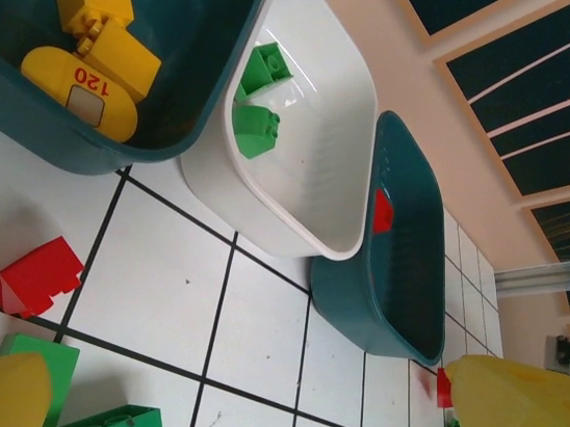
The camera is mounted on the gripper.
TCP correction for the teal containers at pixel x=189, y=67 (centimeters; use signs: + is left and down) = [+4.2, -4.3]
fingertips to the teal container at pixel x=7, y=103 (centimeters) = 16.1
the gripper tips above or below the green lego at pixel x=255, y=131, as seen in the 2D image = below
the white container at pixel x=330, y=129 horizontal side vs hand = right
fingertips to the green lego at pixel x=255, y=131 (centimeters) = 25.4
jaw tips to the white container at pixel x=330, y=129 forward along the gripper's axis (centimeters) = 36.8
